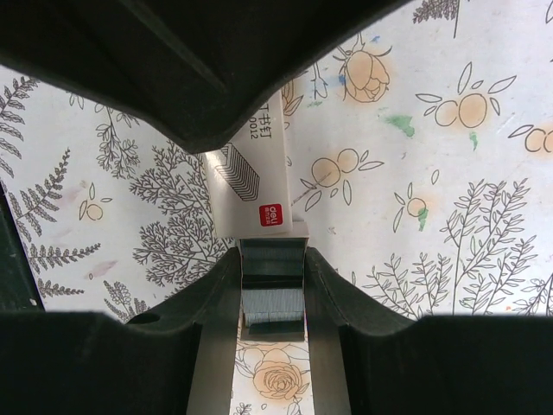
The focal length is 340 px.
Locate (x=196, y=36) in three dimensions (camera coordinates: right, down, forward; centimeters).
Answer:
(-1.5, -3.3, 6.4)

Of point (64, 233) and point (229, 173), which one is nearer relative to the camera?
point (229, 173)

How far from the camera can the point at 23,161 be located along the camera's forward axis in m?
0.141

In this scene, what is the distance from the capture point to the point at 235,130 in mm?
100

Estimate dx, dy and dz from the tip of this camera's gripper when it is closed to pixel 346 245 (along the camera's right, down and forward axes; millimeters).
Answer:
(32, -4, 2)

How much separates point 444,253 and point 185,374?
132mm

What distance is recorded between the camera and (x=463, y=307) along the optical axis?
0.528 feet

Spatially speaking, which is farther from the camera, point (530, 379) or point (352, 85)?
point (352, 85)

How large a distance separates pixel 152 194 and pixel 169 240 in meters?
0.023

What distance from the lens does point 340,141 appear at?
0.445 ft

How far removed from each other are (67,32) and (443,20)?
0.393ft

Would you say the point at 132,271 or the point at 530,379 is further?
the point at 132,271

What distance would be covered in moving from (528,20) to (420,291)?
0.115 metres

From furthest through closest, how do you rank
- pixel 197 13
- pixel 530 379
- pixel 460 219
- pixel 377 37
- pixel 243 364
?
pixel 243 364
pixel 460 219
pixel 377 37
pixel 197 13
pixel 530 379

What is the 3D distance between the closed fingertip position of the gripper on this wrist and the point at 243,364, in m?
0.068

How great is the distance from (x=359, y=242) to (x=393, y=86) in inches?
2.59

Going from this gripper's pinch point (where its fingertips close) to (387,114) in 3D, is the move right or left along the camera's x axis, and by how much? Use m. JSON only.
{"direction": "right", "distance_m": 0.044}

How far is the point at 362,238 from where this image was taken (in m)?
0.150

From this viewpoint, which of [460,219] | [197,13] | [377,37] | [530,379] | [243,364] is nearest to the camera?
[530,379]

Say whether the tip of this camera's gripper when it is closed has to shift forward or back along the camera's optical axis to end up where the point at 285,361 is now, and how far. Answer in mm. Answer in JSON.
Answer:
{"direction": "forward", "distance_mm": 26}

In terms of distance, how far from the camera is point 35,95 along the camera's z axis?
0.132 m

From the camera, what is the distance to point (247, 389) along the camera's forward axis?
18.2 centimetres

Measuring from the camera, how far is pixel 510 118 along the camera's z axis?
13.1 cm

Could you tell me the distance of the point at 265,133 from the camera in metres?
0.120

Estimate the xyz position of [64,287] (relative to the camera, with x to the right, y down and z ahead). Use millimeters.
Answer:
(-103, 37, 163)

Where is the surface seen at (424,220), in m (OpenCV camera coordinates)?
(0.064, 0.004, 0.146)

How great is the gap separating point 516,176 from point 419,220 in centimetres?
4.2
